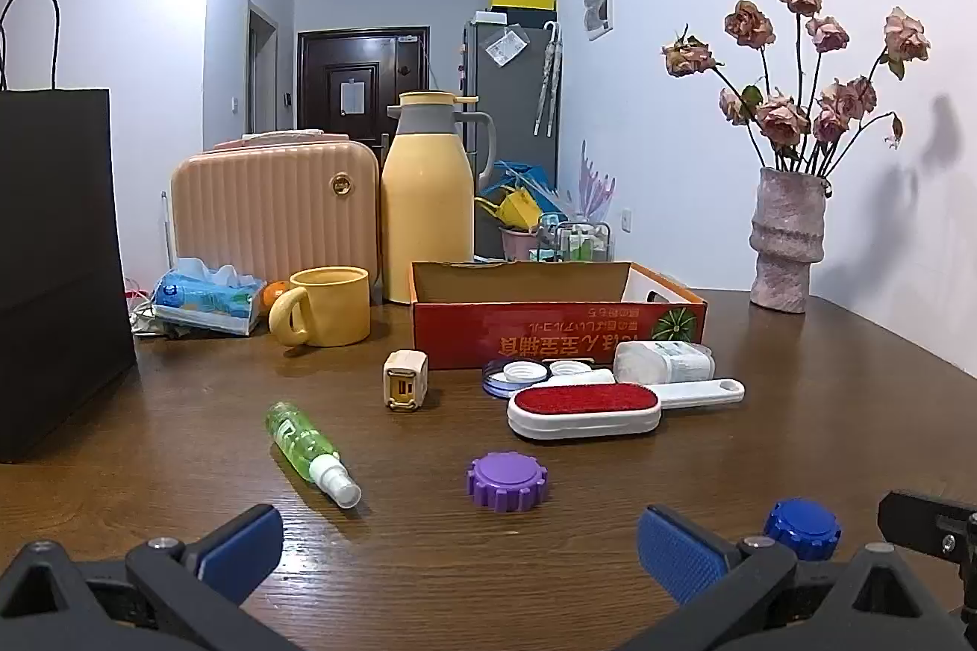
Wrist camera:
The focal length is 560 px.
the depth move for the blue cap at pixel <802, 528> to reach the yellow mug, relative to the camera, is farther
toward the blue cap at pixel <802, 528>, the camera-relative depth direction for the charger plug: closer
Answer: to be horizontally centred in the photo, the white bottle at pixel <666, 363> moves left.
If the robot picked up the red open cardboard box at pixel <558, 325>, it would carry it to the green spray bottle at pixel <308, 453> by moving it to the left in the frame.
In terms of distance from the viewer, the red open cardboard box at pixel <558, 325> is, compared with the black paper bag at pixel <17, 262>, farther.
